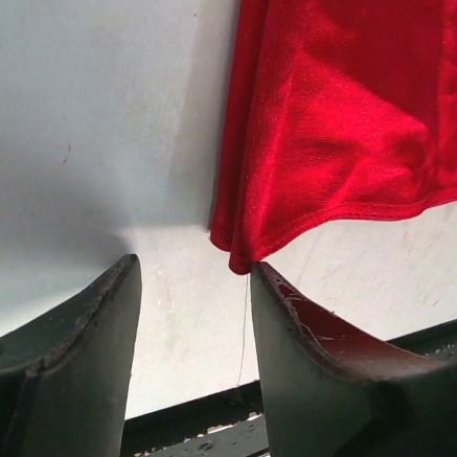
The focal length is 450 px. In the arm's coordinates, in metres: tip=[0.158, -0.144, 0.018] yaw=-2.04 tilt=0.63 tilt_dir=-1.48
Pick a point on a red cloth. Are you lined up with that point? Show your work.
Red cloth: at (407, 63)
Where the gripper would land, going straight down: (171, 250)
Gap right in the picture ≈ 0.103 m
Gap up in the picture ≈ 0.053 m
Picture right, in the arm's axes = (cos(yaw), sin(yaw)) = (cos(-2.04), sin(-2.04)) = (-0.452, -0.892)
Picture up, in the arm's axes = (-sin(yaw), cos(yaw)) = (0.892, -0.452)
Move = gap right * picture right + gap up * picture up = 0.103 * (-0.452, -0.892) + 0.053 * (0.892, -0.452) = (0.001, -0.116) m
New position = tip + move = (0.158, -0.144) + (0.001, -0.116) = (0.159, -0.260) m
Length of the move = sqrt(0.001^2 + (-0.116)^2) = 0.116 m
Lined up (within 0.02 m)? 0.116 >= 0.02, so no
